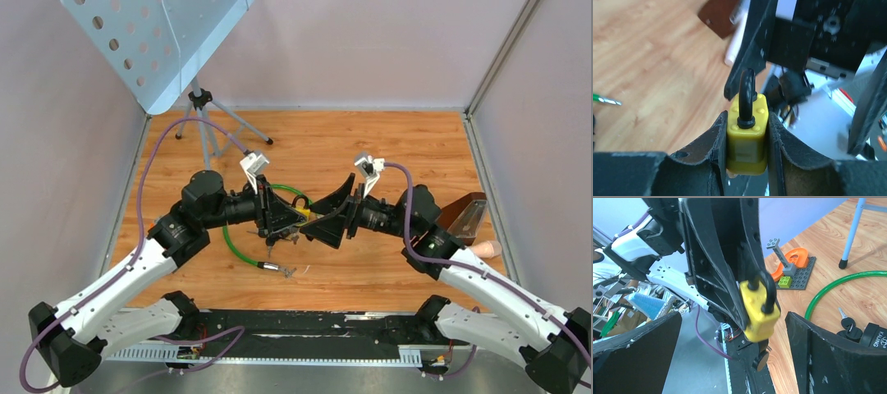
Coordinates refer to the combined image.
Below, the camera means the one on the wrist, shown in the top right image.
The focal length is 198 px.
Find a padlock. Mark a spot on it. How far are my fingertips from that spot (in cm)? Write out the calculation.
Where the fingertips would meet: pixel (749, 116), depth ≈ 14.9 cm
Padlock: pixel (747, 139), depth ≈ 11.1 cm
Ahead = object depth - fingertip depth = 11.1 - 14.9 = -3.8 cm
Right of the fingertips ≈ -0.1 cm
Down from the fingertips ≈ 0.9 cm
Total distance = √(ahead² + right² + down²) = √((-3.8)² + (-0.1)² + 0.9²) = 3.9 cm
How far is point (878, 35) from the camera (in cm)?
15.2
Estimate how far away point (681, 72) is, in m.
0.46
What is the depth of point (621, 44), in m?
0.41
